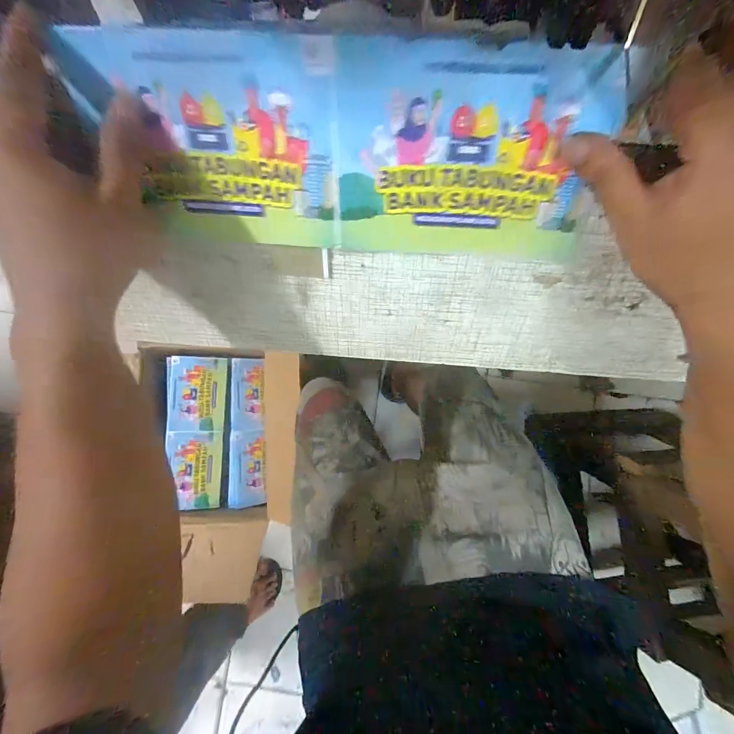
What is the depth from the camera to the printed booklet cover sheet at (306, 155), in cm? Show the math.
Edge pixels: (51, 34), (626, 60)
Actual size across the view ≈ 34.7 cm
Size in the image = √((626 - 51)² + (60 - 34)²) = 576 px
Focal length ≈ 360 px
Distance from the camera = focal length · actual size / size in the image = 360 · 34.7 / 576 = 21.7 cm
